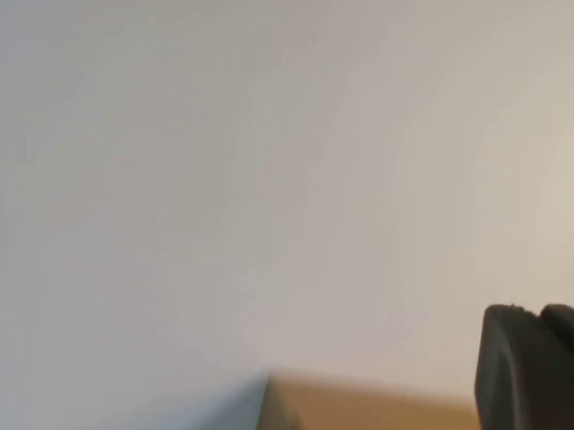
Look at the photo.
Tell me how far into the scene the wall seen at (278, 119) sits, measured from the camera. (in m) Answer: 0.603 metres.
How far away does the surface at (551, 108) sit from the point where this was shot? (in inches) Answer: The depth is 25.6 inches.
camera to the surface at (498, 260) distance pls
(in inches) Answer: Around 26.6 inches.
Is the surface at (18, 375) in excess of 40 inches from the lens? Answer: no
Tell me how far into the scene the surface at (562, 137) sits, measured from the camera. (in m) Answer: Around 0.659 metres.
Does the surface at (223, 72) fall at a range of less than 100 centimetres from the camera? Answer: yes
